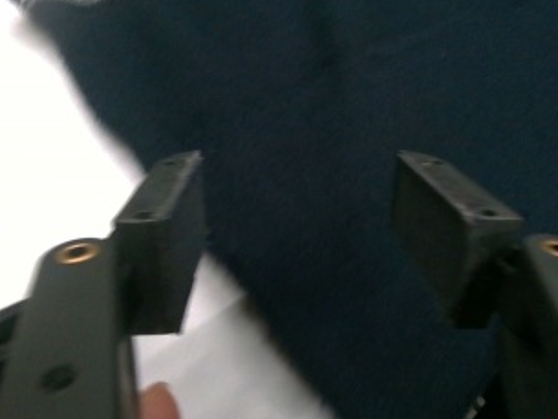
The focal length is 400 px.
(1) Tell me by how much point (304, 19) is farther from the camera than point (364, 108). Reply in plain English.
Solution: That's about 3.9 centimeters.
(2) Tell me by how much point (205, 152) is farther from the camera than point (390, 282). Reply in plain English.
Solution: That's about 2.1 centimeters.
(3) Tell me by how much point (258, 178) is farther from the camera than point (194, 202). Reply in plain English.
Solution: That's about 5.5 centimeters.
